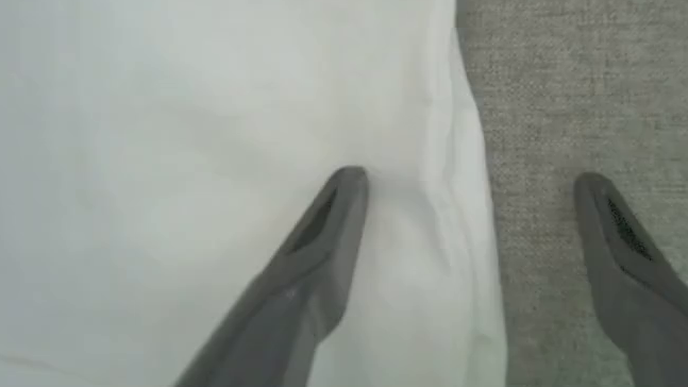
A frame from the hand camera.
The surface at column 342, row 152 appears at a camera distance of 12.2 centimetres.
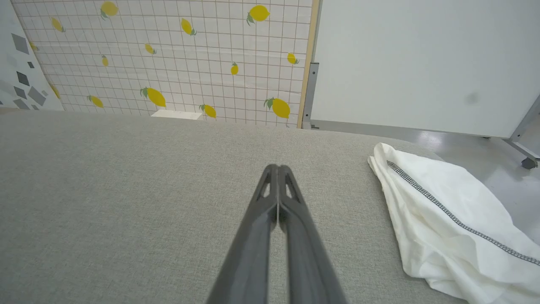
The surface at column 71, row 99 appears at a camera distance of 105.6 centimetres.
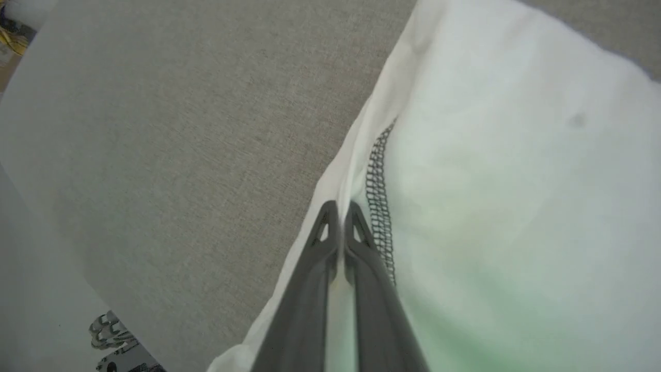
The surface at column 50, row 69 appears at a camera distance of 25.6 centimetres.
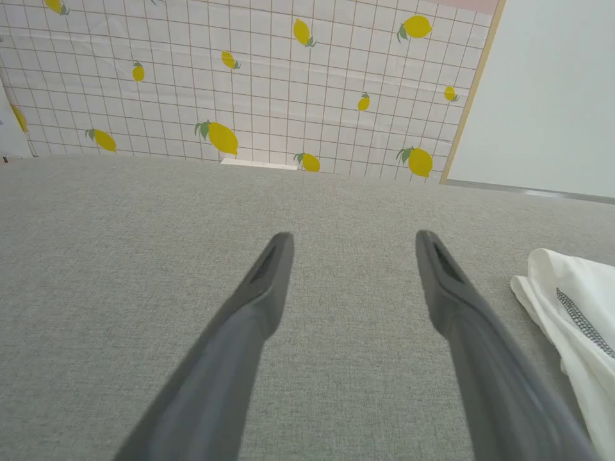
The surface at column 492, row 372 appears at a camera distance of 6.3 centimetres.
